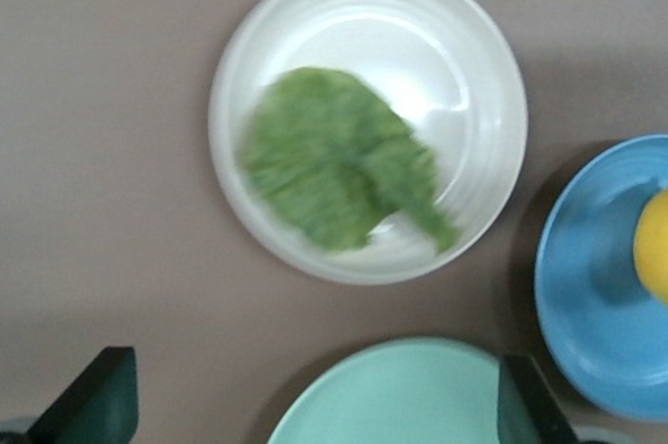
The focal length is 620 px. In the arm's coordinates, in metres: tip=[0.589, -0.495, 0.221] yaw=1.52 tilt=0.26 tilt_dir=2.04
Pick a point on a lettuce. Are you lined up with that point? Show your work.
Lettuce: pixel (338, 159)
Spot straight below the gripper: (261, 264)
Gap right in the image ≈ 0.048 m
Gap up in the image ≈ 0.065 m
Image right, in the arm's axes = (cos(yaw), sin(yaw)) = (cos(1.52), sin(1.52)) = (0.051, 0.999)
Image up, in the arm's axes = (-sin(yaw), cos(yaw)) = (-0.999, 0.051)
Move = gap right * image right + gap up * image up = 0.048 * (0.051, 0.999) + 0.065 * (-0.999, 0.051) = (-0.062, 0.051) m
Goal = tip + move = (0.589, -0.495) + (-0.062, 0.051) = (0.527, -0.444) m
Length of the move = sqrt((-0.062)^2 + 0.051^2) = 0.080 m
Lined up (within 0.02 m)? 0.080 >= 0.02, so no
